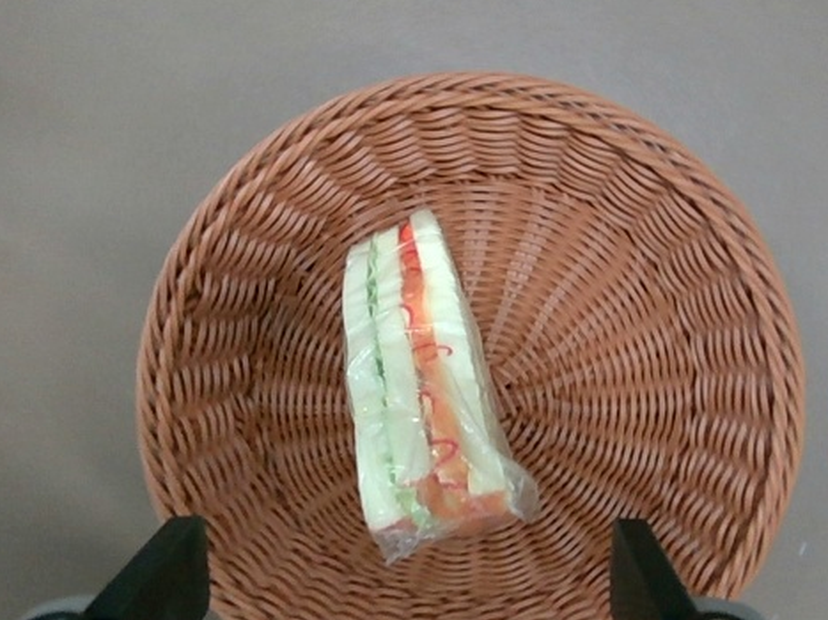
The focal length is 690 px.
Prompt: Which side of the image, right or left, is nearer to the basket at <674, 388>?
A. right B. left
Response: A

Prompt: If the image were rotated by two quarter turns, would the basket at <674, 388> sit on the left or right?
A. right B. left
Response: B

